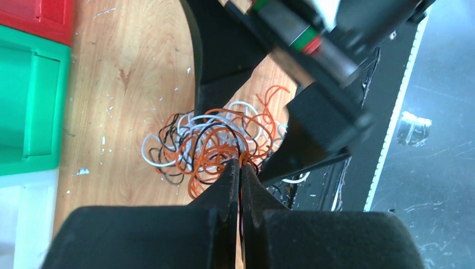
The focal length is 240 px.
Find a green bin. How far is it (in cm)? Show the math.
Pixel: (35, 58)
Edge pixels: (35, 36), (35, 171)
Size in the image = 171 − 36 = 135 px
True size ≈ 11.9 cm
Distance from the camera = focal length × true size / size in the image = 240 × 11.9 / 135 = 21.2 cm
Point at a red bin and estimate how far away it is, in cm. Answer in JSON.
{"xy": [42, 18], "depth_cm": 20.4}
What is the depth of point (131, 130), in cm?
27.7
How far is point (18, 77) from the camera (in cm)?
24.4
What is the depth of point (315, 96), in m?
0.075
